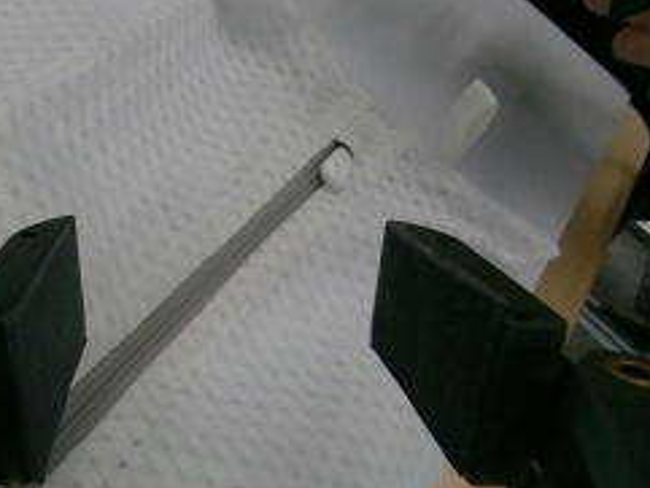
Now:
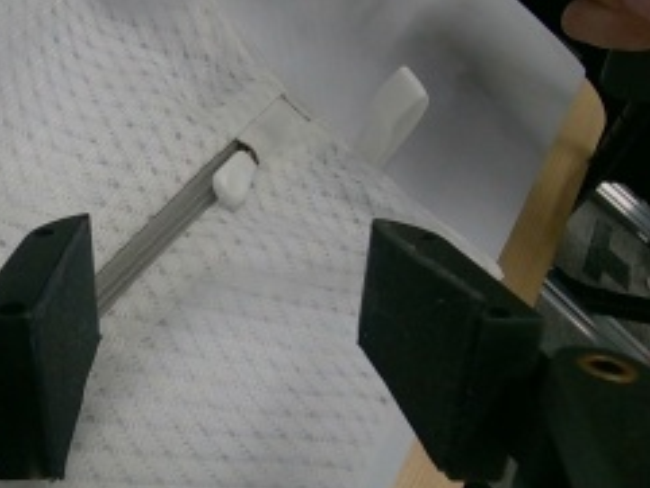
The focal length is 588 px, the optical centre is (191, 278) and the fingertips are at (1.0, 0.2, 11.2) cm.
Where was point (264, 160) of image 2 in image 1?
[358, 157]
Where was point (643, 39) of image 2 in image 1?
out of view
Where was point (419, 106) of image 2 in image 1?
[489, 112]
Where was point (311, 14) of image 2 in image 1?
[391, 44]
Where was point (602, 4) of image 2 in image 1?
[648, 30]
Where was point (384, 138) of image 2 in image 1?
[458, 140]
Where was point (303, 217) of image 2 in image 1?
[390, 202]
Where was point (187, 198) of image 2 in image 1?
[299, 183]
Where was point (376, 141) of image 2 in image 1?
[450, 143]
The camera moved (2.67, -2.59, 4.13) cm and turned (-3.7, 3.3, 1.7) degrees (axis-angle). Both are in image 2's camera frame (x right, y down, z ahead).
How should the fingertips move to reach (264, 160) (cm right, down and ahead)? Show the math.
Same point in image 1: (358, 157)
Lens distortion: small
With the camera's turn undone = (358, 157) rotated by (3.7, -3.3, -1.7) degrees = (320, 114)
Shift in x = 320 - 264 = 56 px
Pixels from centre = 320 - 191 = 129 px
Depth = (focal length · move right - pixels from centre · move ahead) / shift = (588 · 2.67 - 129 · 4.13) / 56 = (1569.96 - 532.77) / 56 = 1037.19 / 56 = 18.5 cm
Right of the camera = (x - centre x) · depth / focal length = (264 - 191) · 18.5 / 588 = 2.3 cm
Down from the camera = (y - centre y) · depth / focal length = (160 - 278) · 18.5 / 588 = -3.7 cm
Offset = (right, down, depth) - fingertips = (2.3, -3.7, 18.5) - (1.0, 0.2, 11.2) = (1.3, -3.9, 7.3) cm
Between the fingers? no
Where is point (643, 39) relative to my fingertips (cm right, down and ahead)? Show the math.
Same point in image 1: out of view, so can't triangulate
Depth ≈ 18.4 cm
Right of the camera ≈ 14.3 cm
Down from the camera ≈ -7.6 cm
Offset = (right, down, depth) - fingertips = (14.3, -7.6, 18.4) - (1.0, 0.2, 11.2) = (13.3, -7.8, 7.2) cm
Between the fingers? no
